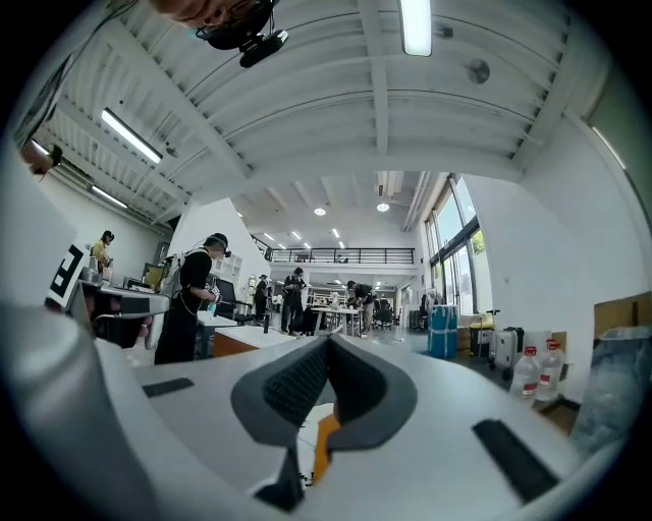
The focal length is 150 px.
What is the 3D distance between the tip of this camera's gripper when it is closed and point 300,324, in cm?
256.8

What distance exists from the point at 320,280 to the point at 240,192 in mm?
5651

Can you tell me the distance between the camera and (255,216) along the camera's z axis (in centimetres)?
778.7

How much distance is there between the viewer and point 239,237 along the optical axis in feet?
14.717

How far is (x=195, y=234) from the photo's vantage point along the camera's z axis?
2.618 meters

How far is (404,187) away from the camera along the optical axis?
5.179 meters

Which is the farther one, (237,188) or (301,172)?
(237,188)

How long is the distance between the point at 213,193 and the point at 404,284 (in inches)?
299.11

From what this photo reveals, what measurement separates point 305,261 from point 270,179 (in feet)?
17.897

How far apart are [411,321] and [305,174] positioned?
6.539m

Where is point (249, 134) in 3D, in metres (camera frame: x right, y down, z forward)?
(-0.989, -1.549, 1.457)

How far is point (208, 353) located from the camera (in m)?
1.130

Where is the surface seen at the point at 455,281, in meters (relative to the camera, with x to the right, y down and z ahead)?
(3.590, 0.605, 3.625)

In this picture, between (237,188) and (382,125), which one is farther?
(237,188)

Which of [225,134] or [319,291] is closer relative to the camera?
[225,134]

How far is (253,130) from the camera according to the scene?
140.8cm

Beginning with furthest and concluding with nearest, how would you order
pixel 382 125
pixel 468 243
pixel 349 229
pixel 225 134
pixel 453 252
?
pixel 349 229 > pixel 453 252 > pixel 468 243 > pixel 225 134 > pixel 382 125

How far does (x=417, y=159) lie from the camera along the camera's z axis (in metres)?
1.398

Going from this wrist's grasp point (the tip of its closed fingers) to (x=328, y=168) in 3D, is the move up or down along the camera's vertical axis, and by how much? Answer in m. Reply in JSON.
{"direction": "up", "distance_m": 1.164}

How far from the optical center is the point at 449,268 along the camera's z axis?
160.79 inches

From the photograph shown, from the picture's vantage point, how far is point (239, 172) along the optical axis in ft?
6.110

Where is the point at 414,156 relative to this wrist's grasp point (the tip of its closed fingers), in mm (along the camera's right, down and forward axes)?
(957, -1221, 1297)

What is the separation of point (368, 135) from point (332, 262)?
227.04 inches

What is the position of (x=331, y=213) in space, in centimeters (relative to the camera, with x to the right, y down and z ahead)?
(10.9, -220.1, 701.7)

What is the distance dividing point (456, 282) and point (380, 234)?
368.6cm

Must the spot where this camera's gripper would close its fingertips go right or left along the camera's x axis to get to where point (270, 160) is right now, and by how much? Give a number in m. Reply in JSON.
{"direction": "left", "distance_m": 0.825}

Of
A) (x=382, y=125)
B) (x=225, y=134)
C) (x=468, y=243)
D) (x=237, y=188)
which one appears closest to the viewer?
(x=382, y=125)
